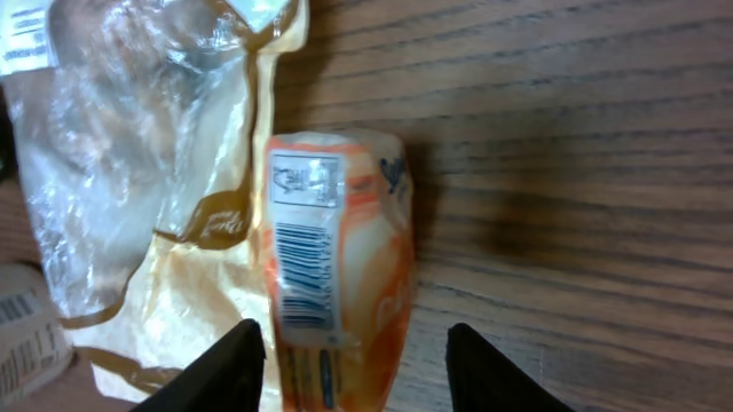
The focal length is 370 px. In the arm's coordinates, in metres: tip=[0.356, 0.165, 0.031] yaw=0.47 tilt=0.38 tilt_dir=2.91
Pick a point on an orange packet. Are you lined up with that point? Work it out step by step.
Orange packet: at (338, 263)
Going straight down, the gripper lands at: (362, 340)
Error right in the image ≈ -0.003 m
Error up in the image ≈ 0.024 m
Image right, in the arm's axes = (cos(yaw), sin(yaw)) = (cos(0.47), sin(0.47)) = (0.892, 0.453)
Image up, in the arm's axes = (-sin(yaw), cos(yaw)) = (-0.453, 0.892)
Move = error right * image right + error up * image up = -0.003 * (0.892, 0.453) + 0.024 * (-0.453, 0.892) = (-0.014, 0.020) m
Goal = tip + move = (0.356, 0.165) + (-0.014, 0.020) = (0.342, 0.185) m
Length of the move = sqrt((-0.014)^2 + 0.020^2) = 0.024 m
Lined up (within 0.02 m)? 0.024 >= 0.02, so no
